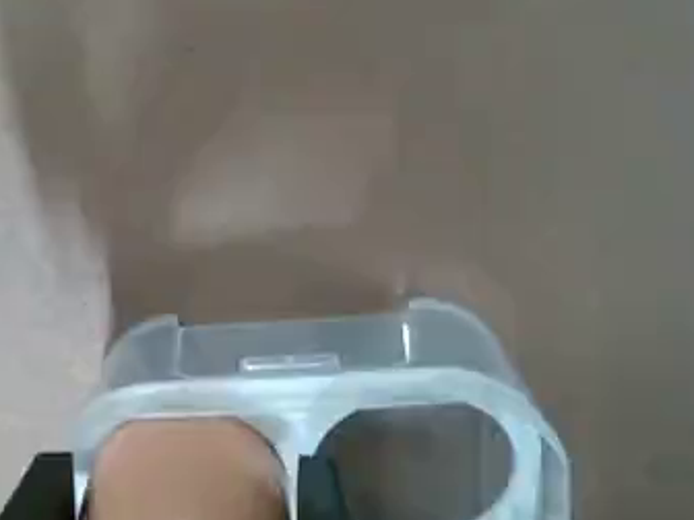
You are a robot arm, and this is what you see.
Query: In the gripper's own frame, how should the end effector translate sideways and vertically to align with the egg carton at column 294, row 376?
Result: Right: 0.8 inches, then up: 0.9 inches
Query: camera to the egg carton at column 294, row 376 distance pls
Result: 6.3 inches
